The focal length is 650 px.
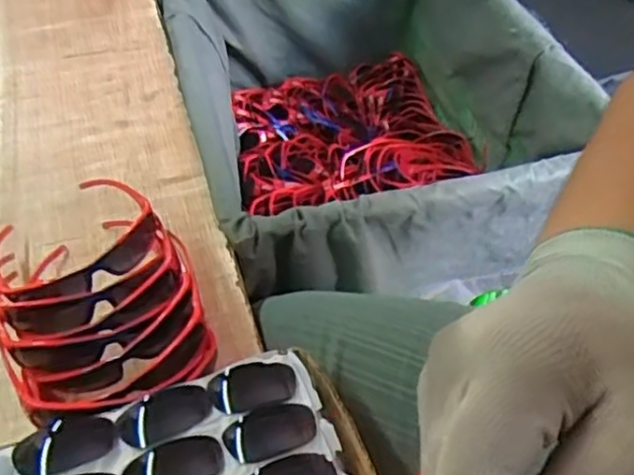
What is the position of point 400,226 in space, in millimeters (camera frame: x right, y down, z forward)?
(85, -11, 655)

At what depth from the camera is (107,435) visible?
44.7 centimetres

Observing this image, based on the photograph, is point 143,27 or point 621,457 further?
point 143,27

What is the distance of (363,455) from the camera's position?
0.415m

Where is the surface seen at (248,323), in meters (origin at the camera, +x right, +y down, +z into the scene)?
(-0.056, 0.072, 0.564)

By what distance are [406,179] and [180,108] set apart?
35.2 centimetres

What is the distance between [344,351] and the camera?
49.8cm

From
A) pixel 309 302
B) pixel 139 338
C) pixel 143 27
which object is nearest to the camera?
pixel 139 338

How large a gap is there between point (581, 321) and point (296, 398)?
26.7 cm

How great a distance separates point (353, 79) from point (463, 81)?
27.8 centimetres

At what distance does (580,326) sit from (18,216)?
22.88 inches

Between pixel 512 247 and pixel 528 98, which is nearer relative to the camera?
pixel 512 247

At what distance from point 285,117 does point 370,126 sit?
0.163 metres

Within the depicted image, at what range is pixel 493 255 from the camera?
76.0 cm

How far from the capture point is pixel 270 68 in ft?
4.170

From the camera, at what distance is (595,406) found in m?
0.201

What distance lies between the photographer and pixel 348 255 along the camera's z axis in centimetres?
65.4

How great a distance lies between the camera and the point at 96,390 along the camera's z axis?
1.670 ft

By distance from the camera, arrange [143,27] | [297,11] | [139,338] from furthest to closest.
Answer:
[297,11], [143,27], [139,338]

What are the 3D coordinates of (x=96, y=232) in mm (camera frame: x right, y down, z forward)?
(-204, -6, 639)

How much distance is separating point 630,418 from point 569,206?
14.3cm

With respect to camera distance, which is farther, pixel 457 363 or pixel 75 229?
pixel 75 229

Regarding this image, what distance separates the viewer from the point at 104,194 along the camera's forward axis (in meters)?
0.654
